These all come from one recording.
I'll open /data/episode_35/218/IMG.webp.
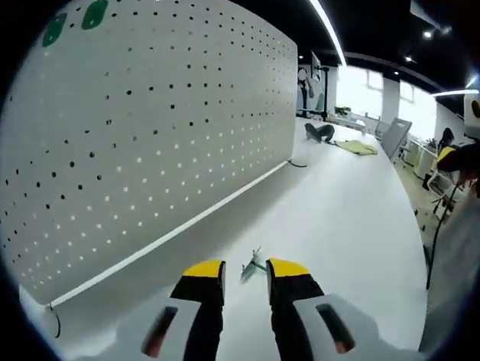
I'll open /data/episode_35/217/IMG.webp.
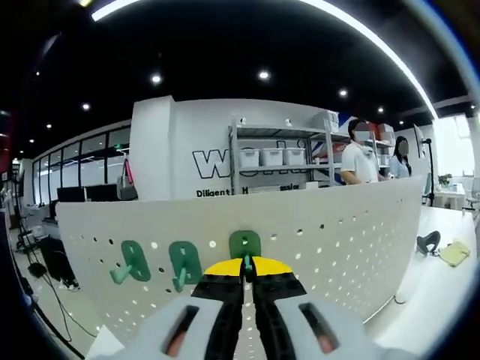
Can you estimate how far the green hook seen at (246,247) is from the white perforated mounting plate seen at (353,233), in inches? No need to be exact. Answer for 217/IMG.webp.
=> 5
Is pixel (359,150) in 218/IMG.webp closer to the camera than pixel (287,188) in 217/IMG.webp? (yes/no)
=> yes
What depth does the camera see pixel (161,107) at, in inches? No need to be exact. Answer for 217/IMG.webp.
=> 82
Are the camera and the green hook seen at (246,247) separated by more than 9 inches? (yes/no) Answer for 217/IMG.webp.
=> no
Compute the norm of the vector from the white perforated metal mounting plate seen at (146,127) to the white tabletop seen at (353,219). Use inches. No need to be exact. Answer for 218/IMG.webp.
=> 14
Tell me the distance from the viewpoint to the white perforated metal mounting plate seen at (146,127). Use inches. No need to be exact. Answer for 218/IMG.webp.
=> 6
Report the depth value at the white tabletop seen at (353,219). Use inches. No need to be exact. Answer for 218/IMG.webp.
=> 9
